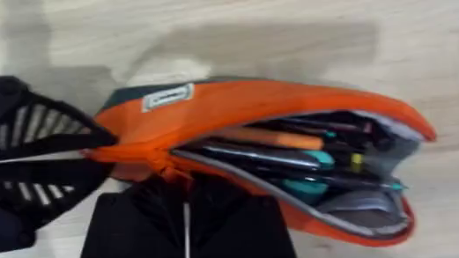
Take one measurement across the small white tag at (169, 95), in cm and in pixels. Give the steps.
Physical size ≈ 3.7 cm
Edge pixels: (142, 104), (193, 89)
Size in the image = √((193 - 142)² + (104 - 89)²) = 53 px
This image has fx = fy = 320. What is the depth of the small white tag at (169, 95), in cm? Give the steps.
Distance = focal length · physical size / size in the image = 320 · 3.7 / 53 = 22.3 cm
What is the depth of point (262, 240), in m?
0.14
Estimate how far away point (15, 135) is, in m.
0.16
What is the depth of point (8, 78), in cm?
15.2
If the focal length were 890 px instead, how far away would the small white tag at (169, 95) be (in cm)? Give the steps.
Distance = focal length · physical size / size in the image = 890 · 3.7 / 53 = 62.1 cm
